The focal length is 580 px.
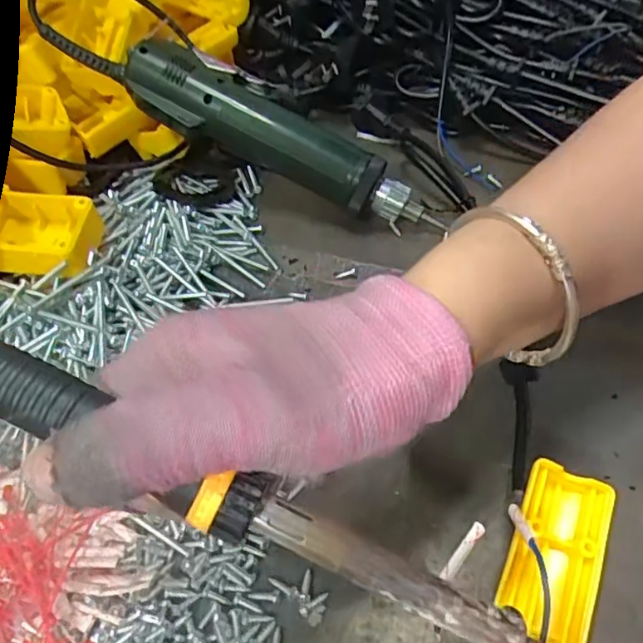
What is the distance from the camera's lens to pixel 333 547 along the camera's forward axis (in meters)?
0.17

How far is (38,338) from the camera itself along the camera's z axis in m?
0.31

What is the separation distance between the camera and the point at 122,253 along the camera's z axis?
14.57 inches

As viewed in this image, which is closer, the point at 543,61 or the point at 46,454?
the point at 46,454

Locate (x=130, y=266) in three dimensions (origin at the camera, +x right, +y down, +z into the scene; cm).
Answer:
(-12.0, -3.5, 36.3)

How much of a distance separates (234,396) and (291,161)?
0.878 ft

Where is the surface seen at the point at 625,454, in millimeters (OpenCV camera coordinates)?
(152, 66, 288)

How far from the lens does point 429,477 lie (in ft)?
0.93

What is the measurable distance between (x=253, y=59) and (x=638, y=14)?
32.2cm

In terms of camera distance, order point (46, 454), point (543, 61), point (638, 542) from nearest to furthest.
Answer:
point (46, 454)
point (638, 542)
point (543, 61)

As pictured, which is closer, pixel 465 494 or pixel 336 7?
pixel 465 494

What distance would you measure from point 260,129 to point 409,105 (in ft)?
0.51

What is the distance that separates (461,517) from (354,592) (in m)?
0.06

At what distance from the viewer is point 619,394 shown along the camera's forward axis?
0.31 m

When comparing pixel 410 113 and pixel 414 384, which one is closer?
pixel 414 384

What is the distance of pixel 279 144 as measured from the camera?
1.252 ft

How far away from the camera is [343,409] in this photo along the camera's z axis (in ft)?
0.53

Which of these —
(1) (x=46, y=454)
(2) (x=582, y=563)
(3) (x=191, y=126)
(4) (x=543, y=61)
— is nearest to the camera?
(1) (x=46, y=454)

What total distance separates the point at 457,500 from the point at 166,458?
177 millimetres

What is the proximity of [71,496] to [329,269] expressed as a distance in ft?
0.86

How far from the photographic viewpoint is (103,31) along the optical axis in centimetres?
44.1

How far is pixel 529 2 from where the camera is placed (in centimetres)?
48.3

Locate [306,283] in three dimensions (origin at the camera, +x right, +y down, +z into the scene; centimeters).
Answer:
(-0.9, -2.5, 37.6)
